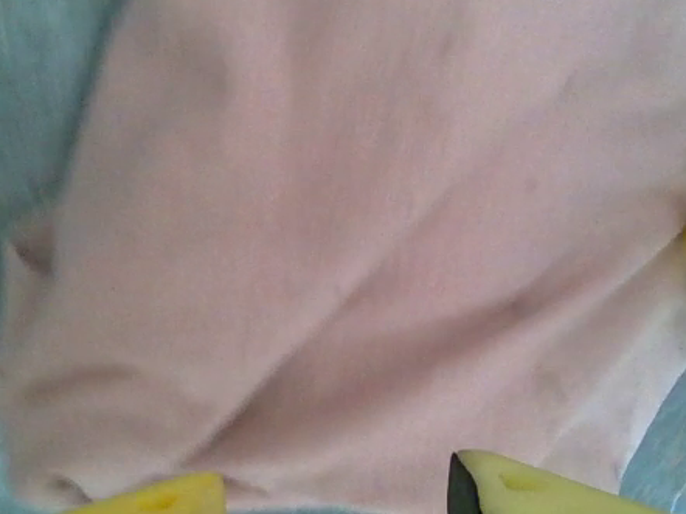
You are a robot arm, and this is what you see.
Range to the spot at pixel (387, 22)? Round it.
15 cm, roughly.
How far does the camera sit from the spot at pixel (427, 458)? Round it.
Its depth is about 20 cm.
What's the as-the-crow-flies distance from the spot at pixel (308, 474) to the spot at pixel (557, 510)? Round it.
They're about 12 cm apart.
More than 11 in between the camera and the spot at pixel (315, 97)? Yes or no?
No.
